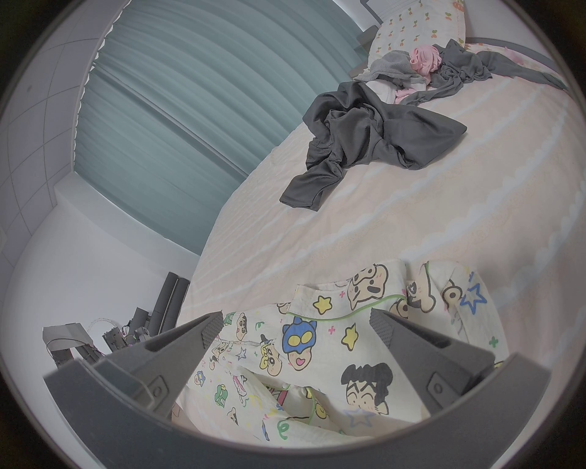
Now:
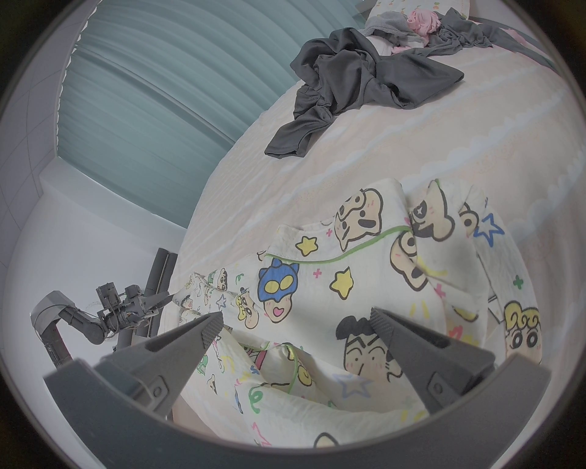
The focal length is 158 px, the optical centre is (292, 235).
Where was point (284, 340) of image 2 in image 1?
[306, 384]
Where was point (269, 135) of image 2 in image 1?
[282, 177]
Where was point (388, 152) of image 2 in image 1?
[394, 221]
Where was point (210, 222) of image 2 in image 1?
[225, 259]
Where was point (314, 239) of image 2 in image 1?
[329, 299]
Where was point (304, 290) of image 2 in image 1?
[321, 344]
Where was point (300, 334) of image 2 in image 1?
[316, 379]
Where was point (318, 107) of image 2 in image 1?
[329, 163]
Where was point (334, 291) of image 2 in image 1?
[344, 345]
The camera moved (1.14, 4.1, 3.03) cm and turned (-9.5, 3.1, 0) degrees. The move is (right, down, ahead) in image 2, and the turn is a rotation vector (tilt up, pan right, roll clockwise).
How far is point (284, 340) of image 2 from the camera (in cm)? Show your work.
Same point in image 1: (306, 384)
Lens distortion: too large to triangulate
Depth ≈ 11.2 cm
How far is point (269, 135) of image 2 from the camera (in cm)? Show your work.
Same point in image 1: (282, 177)
Lens distortion: too large to triangulate
Depth ≈ 47.5 cm
